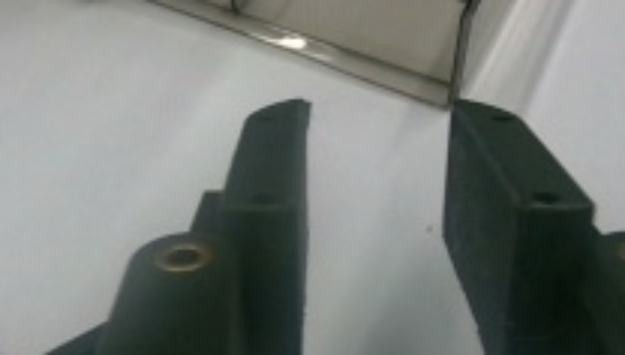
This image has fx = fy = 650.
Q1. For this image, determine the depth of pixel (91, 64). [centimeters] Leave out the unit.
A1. 17.8

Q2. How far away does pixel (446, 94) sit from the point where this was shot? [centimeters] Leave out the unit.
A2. 15.9

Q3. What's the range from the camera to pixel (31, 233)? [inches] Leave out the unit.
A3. 5.9

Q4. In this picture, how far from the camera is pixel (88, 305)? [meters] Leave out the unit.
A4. 0.137

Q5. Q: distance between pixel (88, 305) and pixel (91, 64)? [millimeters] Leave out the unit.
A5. 71

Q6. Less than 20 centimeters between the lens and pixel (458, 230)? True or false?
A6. true

